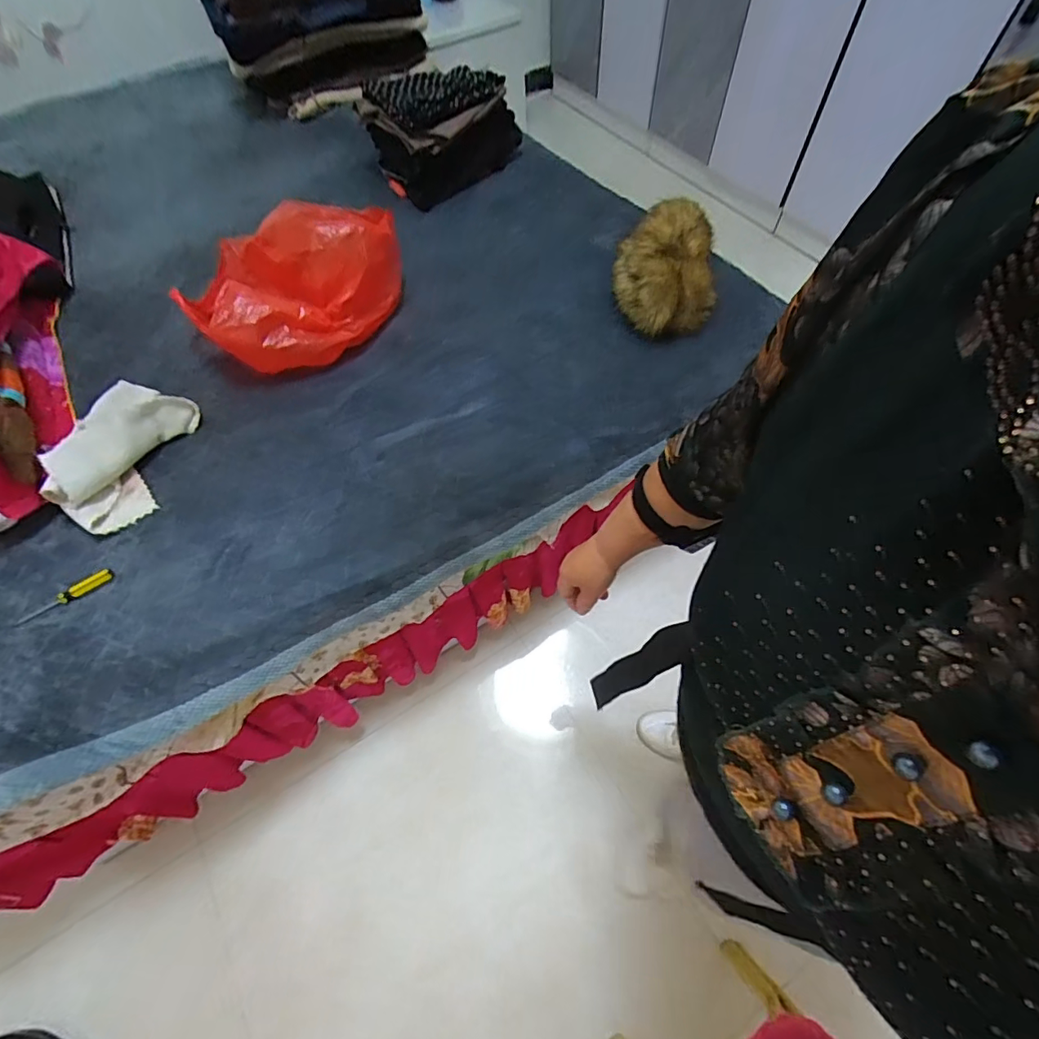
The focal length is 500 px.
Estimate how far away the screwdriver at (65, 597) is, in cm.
75.7
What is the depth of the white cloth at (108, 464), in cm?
85.1
